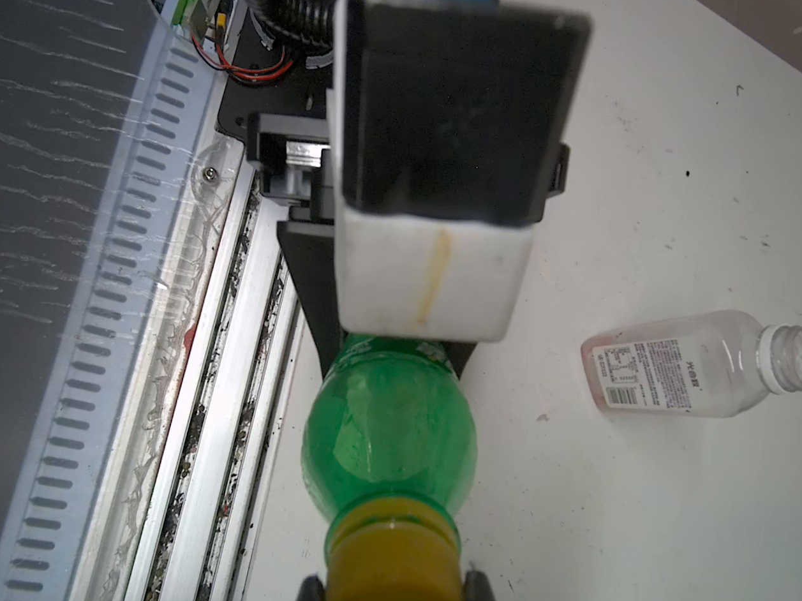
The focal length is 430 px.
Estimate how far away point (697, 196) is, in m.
0.459
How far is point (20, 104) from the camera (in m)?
0.262
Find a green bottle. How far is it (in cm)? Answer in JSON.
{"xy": [378, 593], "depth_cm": 8.2}
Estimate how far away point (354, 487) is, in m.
0.111
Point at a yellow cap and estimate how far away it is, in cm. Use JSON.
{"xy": [394, 547], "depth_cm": 8.6}
